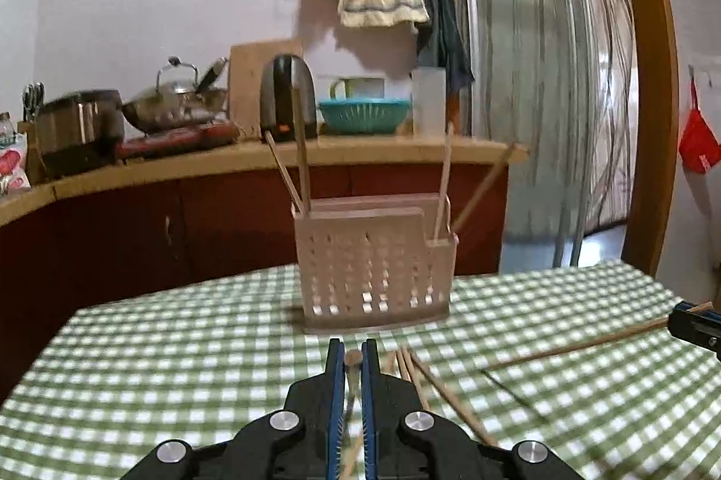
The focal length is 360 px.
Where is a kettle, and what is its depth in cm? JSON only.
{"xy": [286, 72], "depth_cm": 76.5}
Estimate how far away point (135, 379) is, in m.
0.334
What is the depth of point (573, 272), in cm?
56.0
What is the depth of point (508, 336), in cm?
40.3
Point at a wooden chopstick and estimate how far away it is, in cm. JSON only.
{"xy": [436, 381], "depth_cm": 33.3}
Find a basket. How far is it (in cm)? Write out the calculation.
Location: (371, 266)
Edges: (299, 266), (455, 257)
Size in the image = √((455 − 299)² + (266 − 257)²) = 156 px
Real size ≈ 18.0 cm
Distance from the camera = focal length × real size ÷ size in the image = 360 × 18.0 ÷ 156 = 41.5 cm
